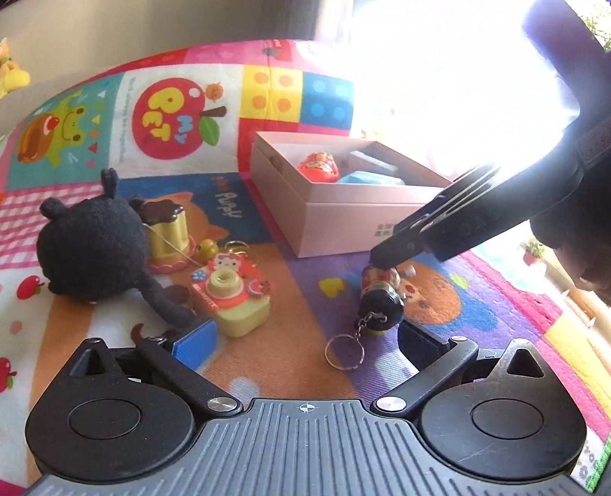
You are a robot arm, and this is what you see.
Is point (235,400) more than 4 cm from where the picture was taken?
Yes

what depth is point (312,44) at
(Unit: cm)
Roughly 44.7 cm

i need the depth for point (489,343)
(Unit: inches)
Roughly 7.4 in

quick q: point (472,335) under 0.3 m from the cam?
Yes

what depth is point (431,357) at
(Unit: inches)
Roughly 3.9 in

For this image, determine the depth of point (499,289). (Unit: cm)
Roughly 25.0 cm

